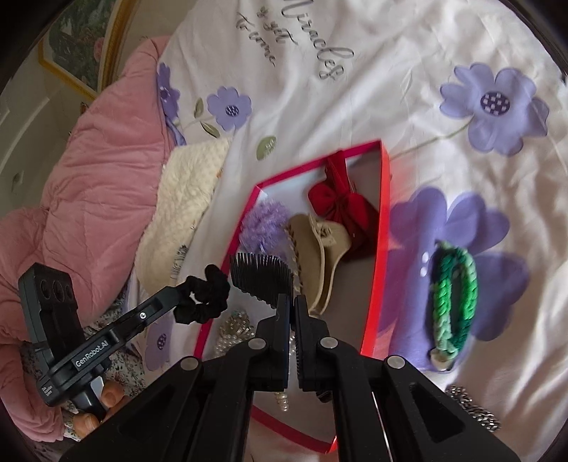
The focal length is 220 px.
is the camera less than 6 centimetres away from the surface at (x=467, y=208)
no
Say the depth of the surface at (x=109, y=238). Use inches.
around 17.6 inches
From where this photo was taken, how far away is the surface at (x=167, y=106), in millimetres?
around 508 millimetres
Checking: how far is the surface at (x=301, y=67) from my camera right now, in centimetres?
around 31.3 centimetres
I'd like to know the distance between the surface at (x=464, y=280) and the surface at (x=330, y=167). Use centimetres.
around 17.8 centimetres
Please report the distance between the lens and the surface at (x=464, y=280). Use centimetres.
around 11.9 centimetres
